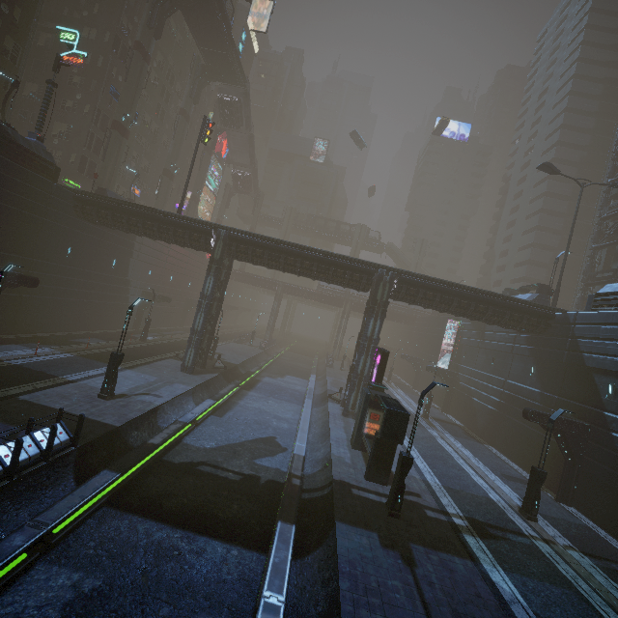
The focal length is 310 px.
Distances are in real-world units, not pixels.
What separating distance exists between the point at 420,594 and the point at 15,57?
4839 centimetres

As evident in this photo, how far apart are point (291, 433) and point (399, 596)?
13.1m

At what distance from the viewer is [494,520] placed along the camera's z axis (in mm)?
14250

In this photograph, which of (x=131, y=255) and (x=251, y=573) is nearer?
(x=251, y=573)

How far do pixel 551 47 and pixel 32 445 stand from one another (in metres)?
97.4

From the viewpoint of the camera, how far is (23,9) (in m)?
28.4

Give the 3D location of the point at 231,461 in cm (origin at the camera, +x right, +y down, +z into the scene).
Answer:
(-393, 769, 1562)

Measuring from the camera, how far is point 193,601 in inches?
323

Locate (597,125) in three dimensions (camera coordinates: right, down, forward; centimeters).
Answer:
(4891, -3122, 5244)

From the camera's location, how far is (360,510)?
40.5 ft

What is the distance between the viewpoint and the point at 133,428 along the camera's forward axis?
1495 centimetres

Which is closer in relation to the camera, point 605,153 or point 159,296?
point 159,296

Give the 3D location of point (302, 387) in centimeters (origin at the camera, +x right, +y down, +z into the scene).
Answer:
(-72, 898, 3525)

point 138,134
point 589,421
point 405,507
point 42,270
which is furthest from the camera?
point 138,134

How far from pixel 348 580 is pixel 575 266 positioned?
63101 mm

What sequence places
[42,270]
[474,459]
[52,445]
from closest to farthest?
1. [52,445]
2. [474,459]
3. [42,270]

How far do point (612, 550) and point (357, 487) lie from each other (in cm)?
1224

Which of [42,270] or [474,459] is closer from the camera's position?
[474,459]

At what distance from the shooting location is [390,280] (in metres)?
24.5

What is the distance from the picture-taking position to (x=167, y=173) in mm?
44062

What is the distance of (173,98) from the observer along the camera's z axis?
51344mm

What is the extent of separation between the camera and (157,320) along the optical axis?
143 feet

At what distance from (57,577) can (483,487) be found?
63.8ft
